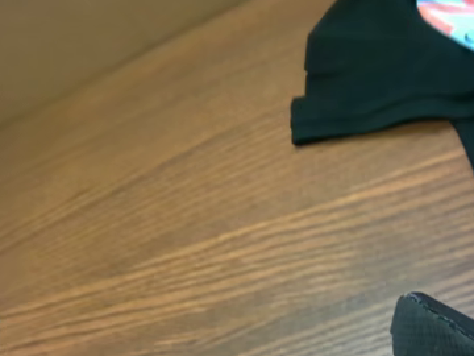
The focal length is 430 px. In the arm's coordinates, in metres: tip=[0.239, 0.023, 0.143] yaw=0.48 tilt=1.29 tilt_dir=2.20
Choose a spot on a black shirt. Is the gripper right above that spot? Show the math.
Black shirt: pixel (394, 67)
Where the gripper would land: below the picture
Offset right in the picture ≈ 0.101 m
Offset up in the picture ≈ 0.248 m
Picture right, in the arm's axes = (cos(yaw), sin(yaw)) = (cos(0.48), sin(0.48)) = (0.887, 0.462)
Picture up, in the arm's axes = (-sin(yaw), cos(yaw)) = (-0.462, 0.887)
Move = offset right · picture right + offset up · picture up = 0.101 · (0.887, 0.462) + 0.248 · (-0.462, 0.887) = (-0.025, 0.267) m
Goal = tip + move = (0.239, 0.023) + (-0.025, 0.267) = (0.214, 0.290) m
Distance to move = √((-0.025)² + 0.267²) = 0.268 m
Lined up (within 0.02 m)? 0.268 ≥ 0.02, so no
